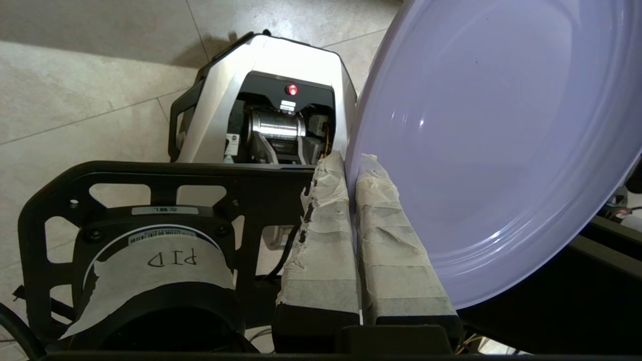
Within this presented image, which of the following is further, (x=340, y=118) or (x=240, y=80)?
(x=340, y=118)

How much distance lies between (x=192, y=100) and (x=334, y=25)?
0.574m

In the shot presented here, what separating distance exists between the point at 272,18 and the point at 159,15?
32.1cm

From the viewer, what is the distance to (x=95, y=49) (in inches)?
33.93

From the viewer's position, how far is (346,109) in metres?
0.989

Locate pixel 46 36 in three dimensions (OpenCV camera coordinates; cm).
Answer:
(-68.9, -37.5, 80.8)

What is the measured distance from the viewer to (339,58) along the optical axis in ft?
2.962

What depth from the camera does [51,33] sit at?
80.9cm

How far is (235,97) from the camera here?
83.2 cm

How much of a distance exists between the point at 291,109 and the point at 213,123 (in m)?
0.215

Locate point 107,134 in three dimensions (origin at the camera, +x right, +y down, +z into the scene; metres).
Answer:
(-0.633, -0.151, 0.952)

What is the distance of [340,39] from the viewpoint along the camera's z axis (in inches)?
44.64

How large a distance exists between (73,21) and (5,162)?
0.423 m

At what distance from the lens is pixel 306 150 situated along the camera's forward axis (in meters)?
0.983

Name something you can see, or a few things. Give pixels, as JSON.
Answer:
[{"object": "lilac plate", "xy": [496, 140]}]

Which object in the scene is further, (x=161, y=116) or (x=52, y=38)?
(x=161, y=116)

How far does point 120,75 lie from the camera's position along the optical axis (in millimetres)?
908
